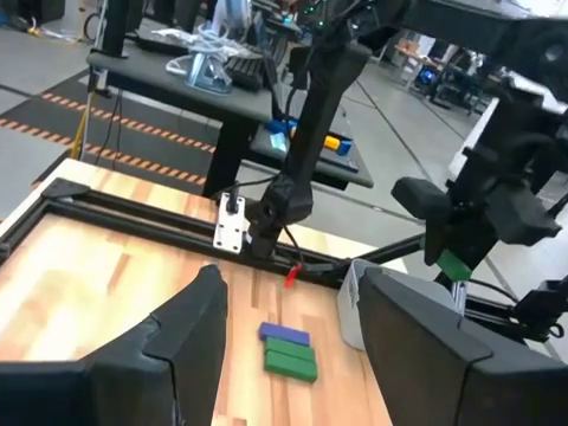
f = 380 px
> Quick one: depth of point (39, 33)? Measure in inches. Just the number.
146
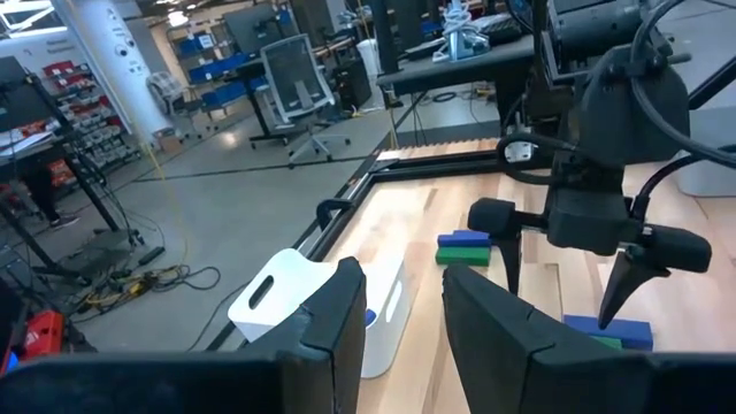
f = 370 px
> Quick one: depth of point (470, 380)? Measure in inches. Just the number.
3
